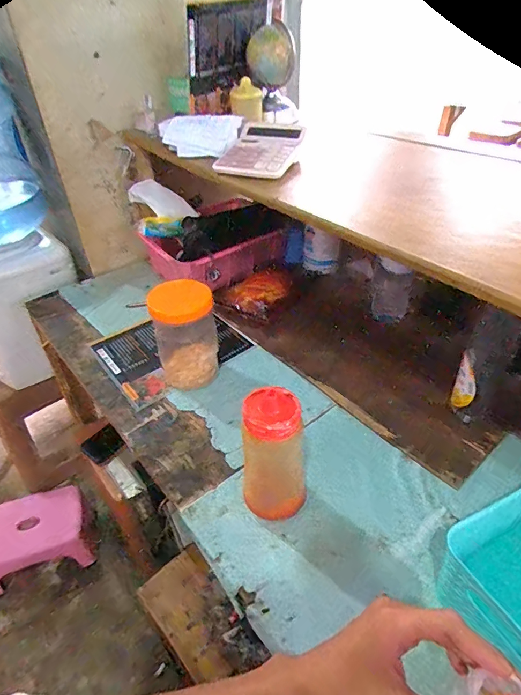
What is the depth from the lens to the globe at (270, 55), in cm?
88.6
